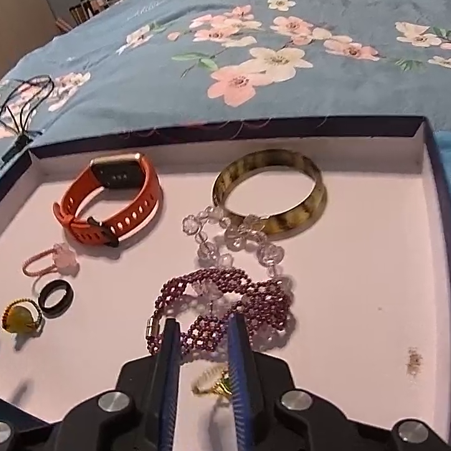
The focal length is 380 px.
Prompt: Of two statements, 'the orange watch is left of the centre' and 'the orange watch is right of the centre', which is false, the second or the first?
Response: the second

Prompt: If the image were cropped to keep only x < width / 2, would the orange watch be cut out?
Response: no

